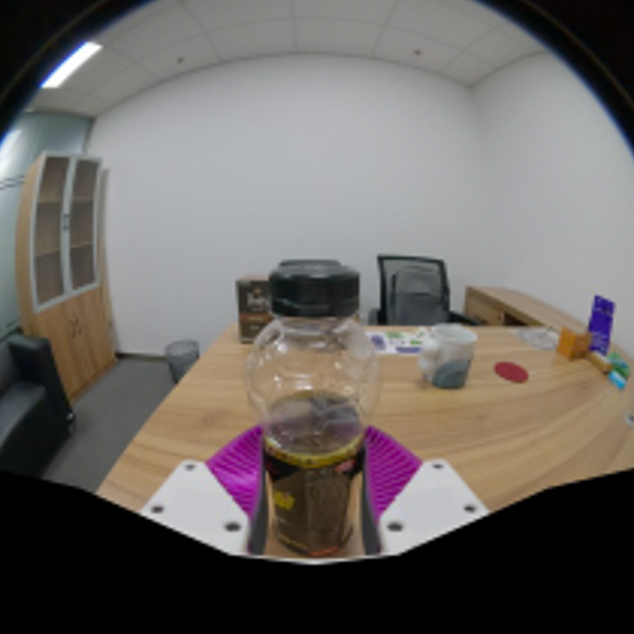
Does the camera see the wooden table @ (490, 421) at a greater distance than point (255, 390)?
Yes
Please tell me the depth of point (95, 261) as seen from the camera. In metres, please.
About 1.622 metres from the camera.
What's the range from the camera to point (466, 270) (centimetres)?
About 178.3 centimetres.
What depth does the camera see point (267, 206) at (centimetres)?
About 164.7 centimetres.
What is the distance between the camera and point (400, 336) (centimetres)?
65.0 centimetres.
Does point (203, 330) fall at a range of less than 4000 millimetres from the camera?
Yes
